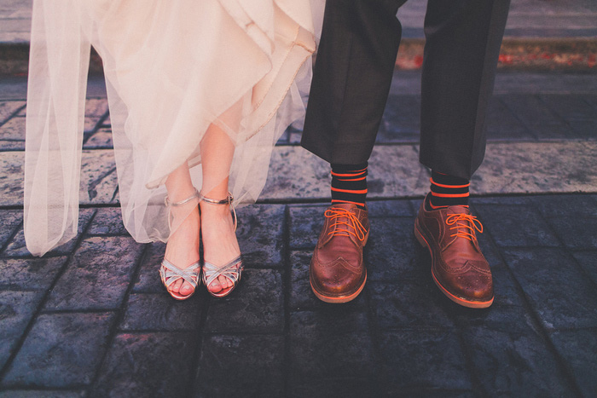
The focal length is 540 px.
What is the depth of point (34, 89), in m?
0.991
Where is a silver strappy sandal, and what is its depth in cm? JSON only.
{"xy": [174, 270], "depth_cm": 101.9}
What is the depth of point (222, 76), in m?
0.896
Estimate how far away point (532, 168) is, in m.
1.435
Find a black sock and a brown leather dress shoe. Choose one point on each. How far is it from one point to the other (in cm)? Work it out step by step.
Black sock: pixel (349, 184), depth ≈ 110.0 cm
Brown leather dress shoe: pixel (455, 254), depth ≈ 102.9 cm
Gap across the image ≈ 23.9 cm
Depth gap = 110.0 − 102.9 = 7.1 cm
Straight-line distance = √(gap across the image² + depth gap²) = √(23.9² + 7.1²) = 24.9 cm
